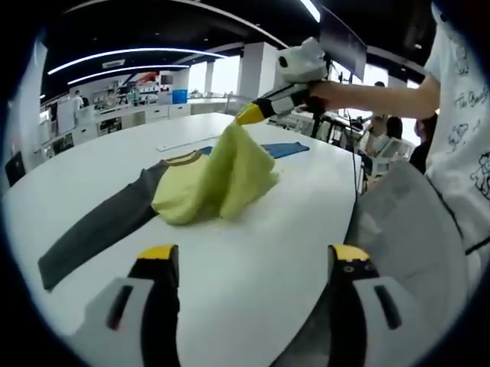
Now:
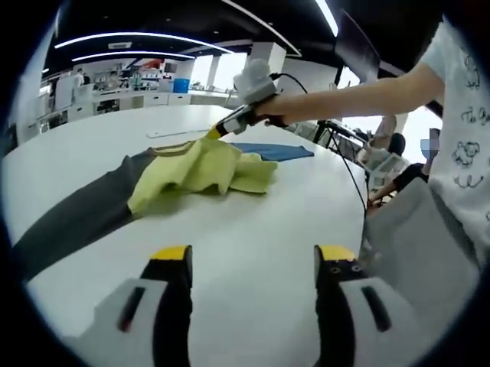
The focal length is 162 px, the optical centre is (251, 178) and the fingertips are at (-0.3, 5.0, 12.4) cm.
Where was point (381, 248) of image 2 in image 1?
[370, 232]
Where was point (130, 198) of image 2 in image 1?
[149, 206]
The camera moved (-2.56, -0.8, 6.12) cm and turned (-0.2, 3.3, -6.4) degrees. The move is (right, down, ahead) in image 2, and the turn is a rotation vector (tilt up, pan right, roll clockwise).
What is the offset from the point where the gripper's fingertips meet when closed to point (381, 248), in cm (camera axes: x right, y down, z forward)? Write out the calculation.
In image 1: (370, 232)
Lens distortion: too large to triangulate
Estimated depth ≈ 19.7 cm
Right of the camera ≈ 23.1 cm
Down from the camera ≈ 12.4 cm
From the fingertips = (right, down, depth) - fingertips = (23.1, 12.4, 19.7) - (-0.3, 5.0, 12.4) = (23.4, 7.4, 7.3) cm
Between the fingers? no
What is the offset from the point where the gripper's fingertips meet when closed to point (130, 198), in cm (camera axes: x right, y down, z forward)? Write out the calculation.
In image 1: (149, 206)
Lens distortion: too large to triangulate
Estimated depth ≈ 19.1 cm
Right of the camera ≈ -18.1 cm
Down from the camera ≈ 3.0 cm
From the fingertips = (right, down, depth) - fingertips = (-18.1, 3.0, 19.1) - (-0.3, 5.0, 12.4) = (-17.8, -2.0, 6.7) cm
Between the fingers? no
